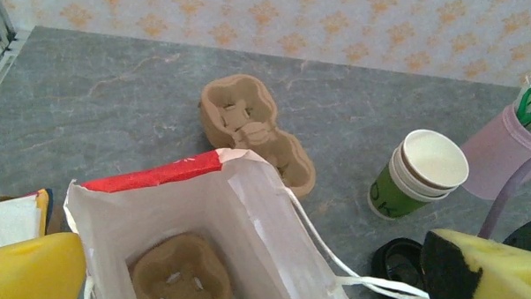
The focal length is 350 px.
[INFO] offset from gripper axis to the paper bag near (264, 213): Right 11 mm, down 113 mm
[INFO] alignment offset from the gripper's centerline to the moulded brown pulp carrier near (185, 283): Left 82 mm, down 304 mm
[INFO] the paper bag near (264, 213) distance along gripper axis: 146 mm
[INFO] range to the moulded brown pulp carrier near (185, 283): 437 mm
